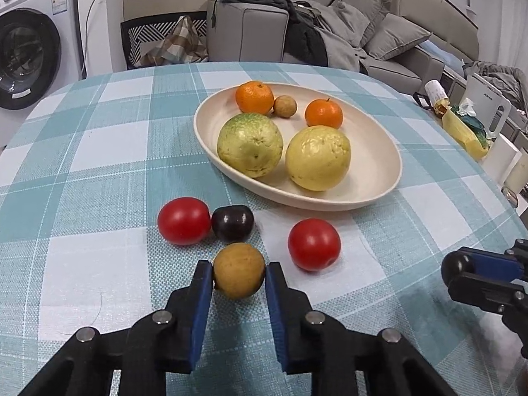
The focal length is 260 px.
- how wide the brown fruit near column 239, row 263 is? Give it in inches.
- about 0.9 in
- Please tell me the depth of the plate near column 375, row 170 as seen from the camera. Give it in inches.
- about 8.6 in
